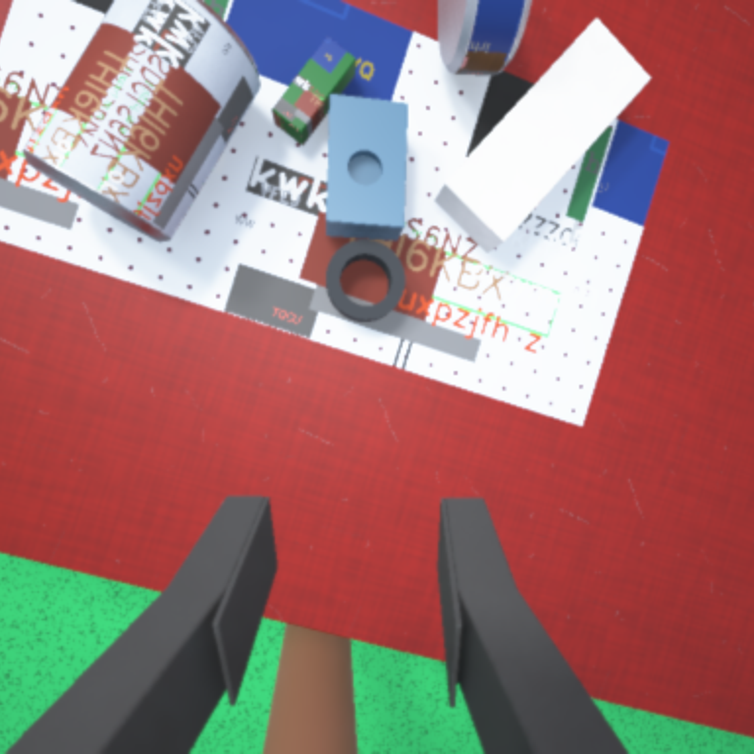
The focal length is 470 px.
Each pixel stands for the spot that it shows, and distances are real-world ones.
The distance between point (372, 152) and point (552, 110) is 4.6 in.
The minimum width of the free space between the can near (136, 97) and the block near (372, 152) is 1.5 in.
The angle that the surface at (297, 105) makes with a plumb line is 90°.
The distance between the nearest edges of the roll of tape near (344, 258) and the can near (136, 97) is 3.2 in.
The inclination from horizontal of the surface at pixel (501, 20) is 56°.
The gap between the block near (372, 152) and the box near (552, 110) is 0.9 in.
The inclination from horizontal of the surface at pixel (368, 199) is 0°.
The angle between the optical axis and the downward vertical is 5°.
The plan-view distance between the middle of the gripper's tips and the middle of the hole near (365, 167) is 6.1 in.
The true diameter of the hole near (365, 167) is 0.8 in.
